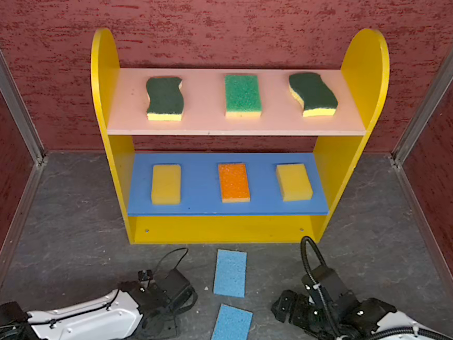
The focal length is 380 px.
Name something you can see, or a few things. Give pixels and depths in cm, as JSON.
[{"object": "orange sponge", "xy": [234, 185], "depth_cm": 94.3}, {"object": "yellow sponge", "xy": [295, 184], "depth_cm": 93.7}]
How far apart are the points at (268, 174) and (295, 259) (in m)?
0.24
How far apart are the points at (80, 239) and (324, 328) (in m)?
0.66
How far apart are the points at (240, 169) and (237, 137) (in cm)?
28.8
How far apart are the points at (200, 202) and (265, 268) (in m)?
0.25
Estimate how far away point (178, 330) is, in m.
0.81
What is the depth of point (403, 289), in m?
0.95
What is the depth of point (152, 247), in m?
1.03
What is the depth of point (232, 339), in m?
0.85
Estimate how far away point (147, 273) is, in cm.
82.5
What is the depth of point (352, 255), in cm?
100.9
